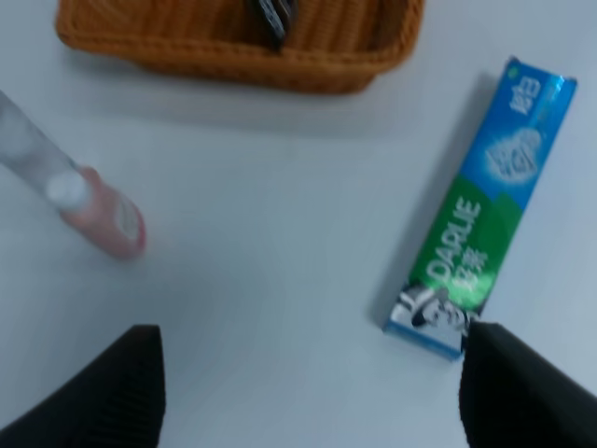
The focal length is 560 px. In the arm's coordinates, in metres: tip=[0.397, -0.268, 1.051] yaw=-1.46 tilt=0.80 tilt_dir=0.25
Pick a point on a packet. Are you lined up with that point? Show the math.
Packet: at (273, 16)
Where the gripper would land, going straight down: (365, 435)
Gap right in the picture ~ -0.049 m
Gap up in the picture ~ 0.286 m
Picture right, in the arm's axes = (cos(yaw), sin(yaw)) = (cos(-1.46), sin(-1.46)) = (0.111, -0.994)
Picture up, in the arm's axes = (-sin(yaw), cos(yaw)) = (0.994, 0.111)
Move = gap right * picture right + gap up * picture up = -0.049 * (0.111, -0.994) + 0.286 * (0.994, 0.111) = (0.279, 0.080) m
Goal = tip + move = (0.397, -0.268) + (0.279, 0.080) = (0.676, -0.188) m
Distance to move = sqrt(0.279**2 + 0.080**2) = 0.290 m
Lined up (within 0.02 m)? 0.290 >= 0.02, so no
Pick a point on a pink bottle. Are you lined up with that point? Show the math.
Pink bottle: at (101, 217)
Where the gripper would land, going straight down: (365, 435)
Gap right in the picture ~ -0.168 m
Gap up in the picture ~ 0.137 m
Picture right, in the arm's axes = (cos(yaw), sin(yaw)) = (cos(-1.46), sin(-1.46)) = (0.111, -0.994)
Picture up, in the arm's axes = (-sin(yaw), cos(yaw)) = (0.994, 0.111)
Move = gap right * picture right + gap up * picture up = -0.168 * (0.111, -0.994) + 0.137 * (0.994, 0.111) = (0.118, 0.182) m
Goal = tip + move = (0.397, -0.268) + (0.118, 0.182) = (0.515, -0.086) m
Distance to move = sqrt(0.118**2 + 0.182**2) = 0.217 m
Lined up (within 0.02 m)? 0.217 >= 0.02, so no
